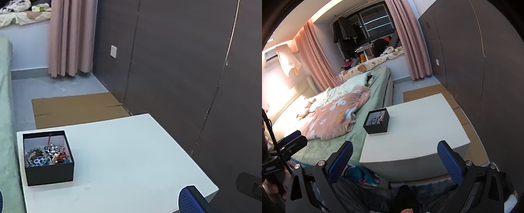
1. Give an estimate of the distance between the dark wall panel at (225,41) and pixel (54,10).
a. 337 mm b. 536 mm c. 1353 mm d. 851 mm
c.
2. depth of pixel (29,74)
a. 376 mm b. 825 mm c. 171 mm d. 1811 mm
d.
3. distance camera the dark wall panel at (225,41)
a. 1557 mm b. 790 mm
b.
